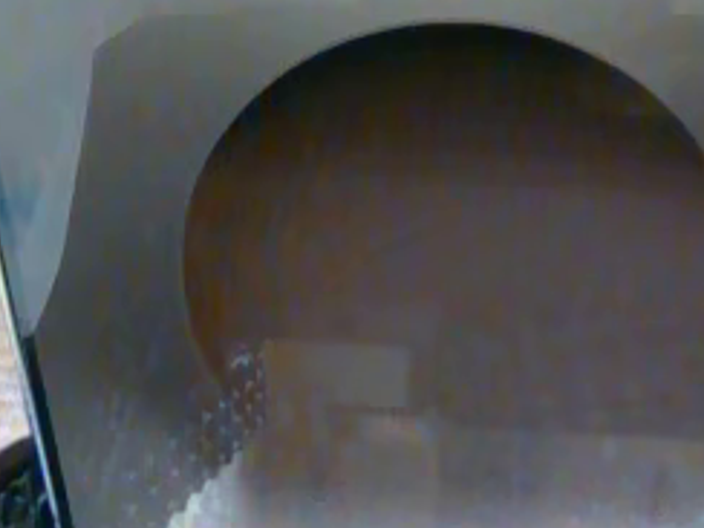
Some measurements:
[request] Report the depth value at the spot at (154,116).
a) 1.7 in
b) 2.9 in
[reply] b) 2.9 in
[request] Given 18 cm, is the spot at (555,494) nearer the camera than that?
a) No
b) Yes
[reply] b) Yes
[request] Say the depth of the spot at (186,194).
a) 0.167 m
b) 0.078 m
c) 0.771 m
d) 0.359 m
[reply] b) 0.078 m
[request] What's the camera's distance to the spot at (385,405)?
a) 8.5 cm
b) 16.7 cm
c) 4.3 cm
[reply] a) 8.5 cm
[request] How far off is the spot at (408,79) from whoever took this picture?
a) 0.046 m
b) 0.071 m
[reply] b) 0.071 m
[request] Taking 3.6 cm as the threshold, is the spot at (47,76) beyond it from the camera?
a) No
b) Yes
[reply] b) Yes
